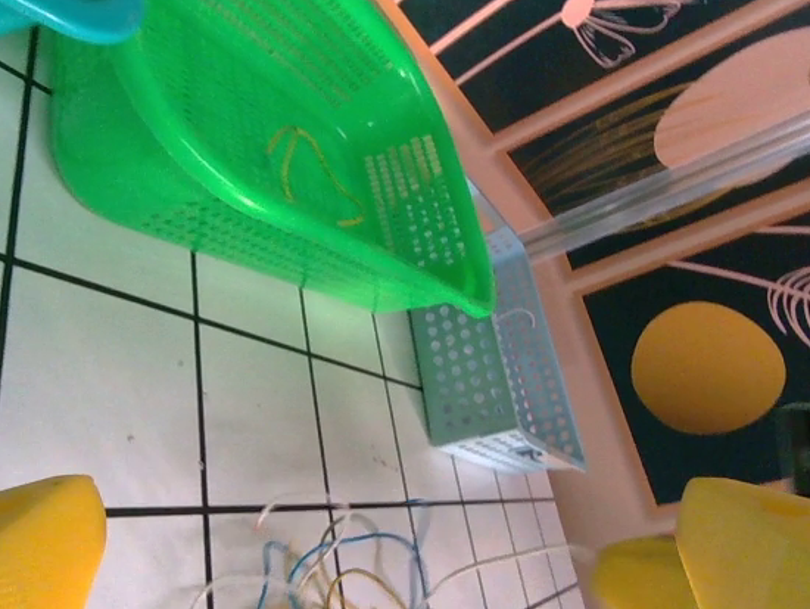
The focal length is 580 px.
Sideways move to line up with the light blue basket located at (498,412), please.
(1) 0.093 m left (2) 0.093 m right
Answer: (2) 0.093 m right
Suppose you drive the end effector forward by 0.2 m. Would you still come up short of the green basket located at (262,131)?
(1) Yes (2) No
Answer: (1) Yes
Is the green basket located at (262,131) positioned to the left or right of the gripper in this frame?
(1) right (2) left
Answer: (2) left
What's the forward offset of the light blue basket located at (498,412) from the fingertips along the tool axis?
(1) 0.167 m (2) 0.314 m
Answer: (2) 0.314 m
